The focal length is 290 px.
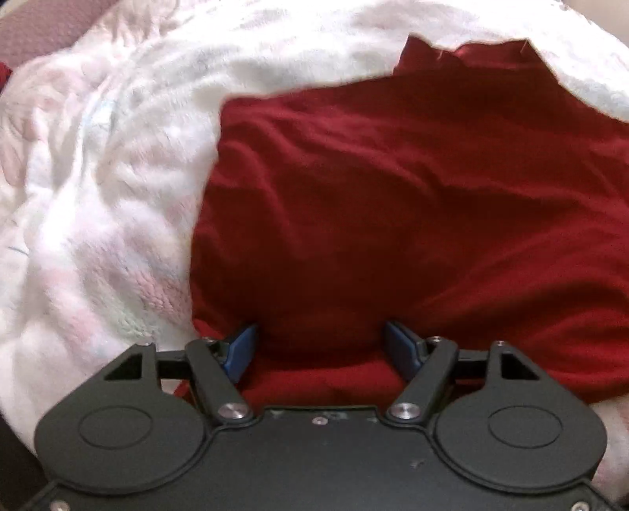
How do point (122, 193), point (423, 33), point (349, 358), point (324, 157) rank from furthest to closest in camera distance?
point (423, 33), point (122, 193), point (324, 157), point (349, 358)

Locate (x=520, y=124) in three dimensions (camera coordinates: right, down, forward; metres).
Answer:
(0.164, -0.108, 0.180)

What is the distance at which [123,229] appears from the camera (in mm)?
183

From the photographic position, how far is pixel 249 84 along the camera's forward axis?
0.280 meters

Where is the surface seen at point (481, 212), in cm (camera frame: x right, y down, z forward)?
(9.6, -2.7, 15.4)

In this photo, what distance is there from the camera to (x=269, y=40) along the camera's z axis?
1.133 ft

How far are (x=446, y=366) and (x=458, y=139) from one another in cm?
17.1

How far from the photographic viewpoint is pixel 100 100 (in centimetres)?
36.8

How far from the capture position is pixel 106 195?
0.795ft

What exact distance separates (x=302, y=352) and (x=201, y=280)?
69mm

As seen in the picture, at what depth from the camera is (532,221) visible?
0.143 m

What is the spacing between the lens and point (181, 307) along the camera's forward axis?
0.153m

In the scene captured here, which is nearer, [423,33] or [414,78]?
[414,78]

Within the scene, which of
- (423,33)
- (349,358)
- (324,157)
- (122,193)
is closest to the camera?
(349,358)

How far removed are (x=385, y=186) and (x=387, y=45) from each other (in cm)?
26.8

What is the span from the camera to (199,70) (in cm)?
33.2

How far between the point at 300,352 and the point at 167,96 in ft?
1.205

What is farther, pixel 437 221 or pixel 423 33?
pixel 423 33

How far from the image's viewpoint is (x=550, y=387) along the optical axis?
0.057 metres

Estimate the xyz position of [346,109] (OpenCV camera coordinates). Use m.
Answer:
(0.023, -0.123, 0.223)

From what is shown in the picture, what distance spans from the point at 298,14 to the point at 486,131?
1.454 feet

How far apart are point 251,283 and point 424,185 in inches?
4.57
